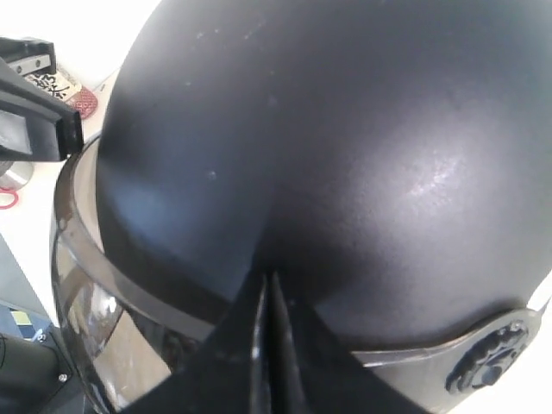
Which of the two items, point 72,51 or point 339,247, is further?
point 72,51

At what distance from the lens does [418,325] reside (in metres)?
0.123

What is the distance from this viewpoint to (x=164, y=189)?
0.418ft

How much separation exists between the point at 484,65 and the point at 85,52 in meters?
0.862

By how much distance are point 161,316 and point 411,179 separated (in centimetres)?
8.1

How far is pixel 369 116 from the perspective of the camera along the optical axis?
112mm

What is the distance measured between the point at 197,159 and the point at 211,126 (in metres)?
0.010

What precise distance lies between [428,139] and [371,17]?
3.6 cm

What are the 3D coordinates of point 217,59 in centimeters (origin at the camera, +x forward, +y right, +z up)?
(12.4, -1.7, 3.8)

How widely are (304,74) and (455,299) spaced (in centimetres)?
7.7

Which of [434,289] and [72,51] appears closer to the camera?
[434,289]

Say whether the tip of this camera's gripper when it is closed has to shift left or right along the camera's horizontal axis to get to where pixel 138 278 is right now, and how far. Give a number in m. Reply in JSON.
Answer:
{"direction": "left", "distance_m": 0.042}

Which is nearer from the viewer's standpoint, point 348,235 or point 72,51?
point 348,235

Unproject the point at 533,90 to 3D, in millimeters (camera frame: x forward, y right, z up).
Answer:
(119, 72, 27)

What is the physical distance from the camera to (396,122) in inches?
4.40

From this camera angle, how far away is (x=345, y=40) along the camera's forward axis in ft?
0.376

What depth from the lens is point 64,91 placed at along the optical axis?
0.738 m

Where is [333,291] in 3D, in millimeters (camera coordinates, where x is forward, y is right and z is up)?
(118, 16, -29)

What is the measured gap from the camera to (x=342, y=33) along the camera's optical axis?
0.377ft

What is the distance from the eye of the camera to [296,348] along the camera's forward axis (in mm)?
79

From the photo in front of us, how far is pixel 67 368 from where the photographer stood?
21.67 inches

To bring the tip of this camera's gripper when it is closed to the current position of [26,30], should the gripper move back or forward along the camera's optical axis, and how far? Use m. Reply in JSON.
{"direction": "forward", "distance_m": 0.629}

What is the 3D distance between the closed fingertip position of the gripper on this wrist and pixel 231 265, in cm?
1.6

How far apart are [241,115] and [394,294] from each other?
66mm

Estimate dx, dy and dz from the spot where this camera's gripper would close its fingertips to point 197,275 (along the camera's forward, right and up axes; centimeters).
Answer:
(0.5, -2.2, 0.6)
